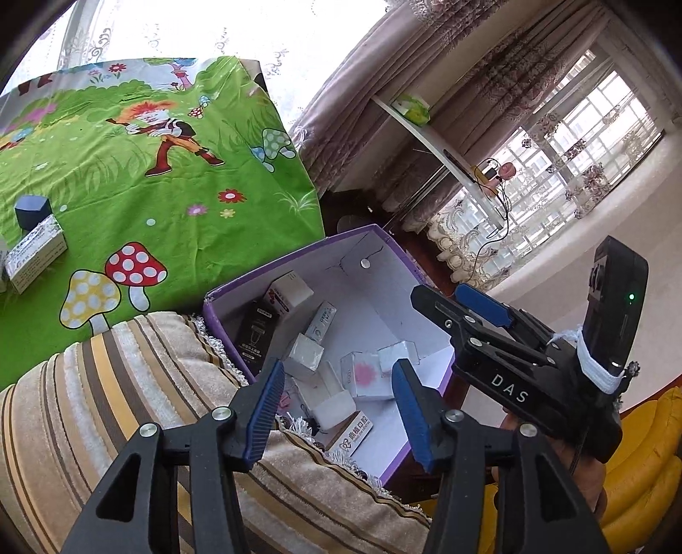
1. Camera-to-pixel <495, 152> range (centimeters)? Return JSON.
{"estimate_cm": 113.5}
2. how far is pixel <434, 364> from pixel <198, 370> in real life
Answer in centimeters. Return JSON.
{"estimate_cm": 36.1}
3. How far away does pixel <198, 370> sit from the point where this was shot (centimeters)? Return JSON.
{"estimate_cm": 13.9}
